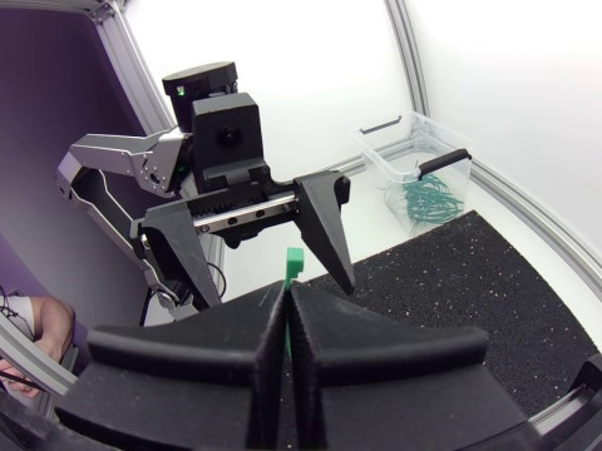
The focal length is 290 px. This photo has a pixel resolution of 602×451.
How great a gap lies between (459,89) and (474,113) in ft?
0.241

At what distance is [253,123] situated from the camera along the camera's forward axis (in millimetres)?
177

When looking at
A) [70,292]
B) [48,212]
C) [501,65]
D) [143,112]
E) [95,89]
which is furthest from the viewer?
[95,89]

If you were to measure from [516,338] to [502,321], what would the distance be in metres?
0.040

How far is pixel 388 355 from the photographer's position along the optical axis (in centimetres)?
3.9

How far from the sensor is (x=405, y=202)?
1.686 ft

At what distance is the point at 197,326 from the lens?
0.169 ft

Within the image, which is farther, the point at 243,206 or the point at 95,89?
the point at 95,89

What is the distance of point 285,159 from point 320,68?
28.7 centimetres

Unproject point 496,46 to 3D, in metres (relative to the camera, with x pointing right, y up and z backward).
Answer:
(0.388, 0.341, -0.377)

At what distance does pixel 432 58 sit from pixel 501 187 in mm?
388

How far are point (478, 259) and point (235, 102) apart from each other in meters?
0.481

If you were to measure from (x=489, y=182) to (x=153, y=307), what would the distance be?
89.2 cm

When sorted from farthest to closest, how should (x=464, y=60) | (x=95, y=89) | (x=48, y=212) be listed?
(x=95, y=89) > (x=48, y=212) > (x=464, y=60)

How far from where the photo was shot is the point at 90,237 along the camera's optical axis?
127.2 centimetres

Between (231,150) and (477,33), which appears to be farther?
(477,33)

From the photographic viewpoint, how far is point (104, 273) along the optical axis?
1.330 metres

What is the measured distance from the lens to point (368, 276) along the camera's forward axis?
517mm

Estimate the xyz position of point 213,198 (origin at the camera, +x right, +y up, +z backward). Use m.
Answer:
(-0.057, 0.018, -0.182)

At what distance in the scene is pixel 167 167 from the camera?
25.9 centimetres

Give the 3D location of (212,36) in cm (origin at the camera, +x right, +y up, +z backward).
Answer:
(-22.4, 48.2, -58.8)

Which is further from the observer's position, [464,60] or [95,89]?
[95,89]

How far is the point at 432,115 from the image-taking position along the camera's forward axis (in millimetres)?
770
